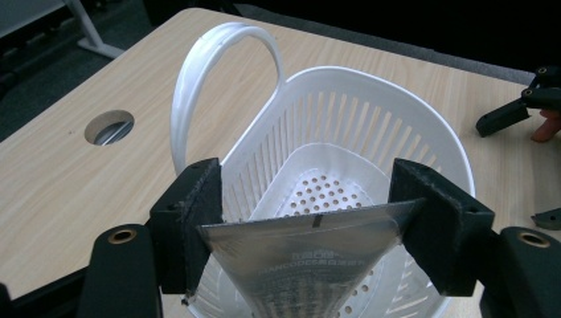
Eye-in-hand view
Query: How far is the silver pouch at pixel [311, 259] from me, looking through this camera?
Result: 7.5 cm
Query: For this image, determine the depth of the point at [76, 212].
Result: 23.8 cm
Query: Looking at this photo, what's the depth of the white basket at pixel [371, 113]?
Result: 19.4 cm
